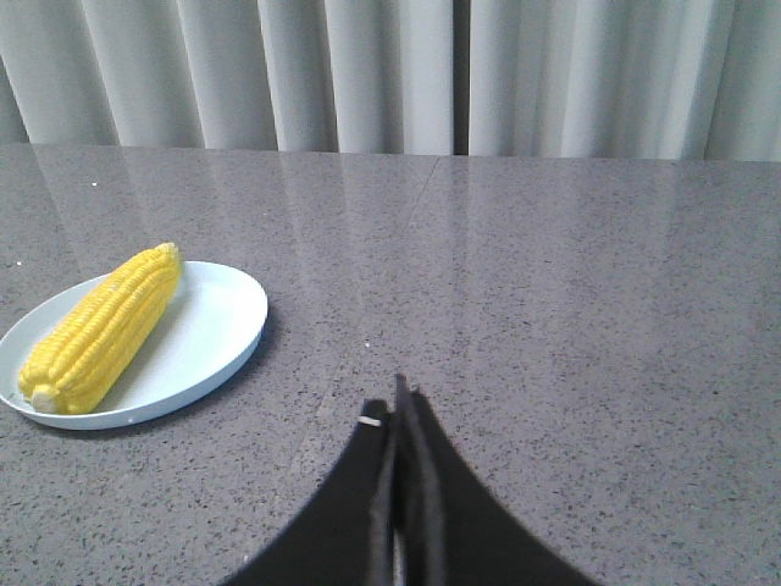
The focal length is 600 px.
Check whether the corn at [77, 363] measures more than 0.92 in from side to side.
yes
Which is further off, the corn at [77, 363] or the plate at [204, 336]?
the plate
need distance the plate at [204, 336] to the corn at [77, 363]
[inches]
3.8 in
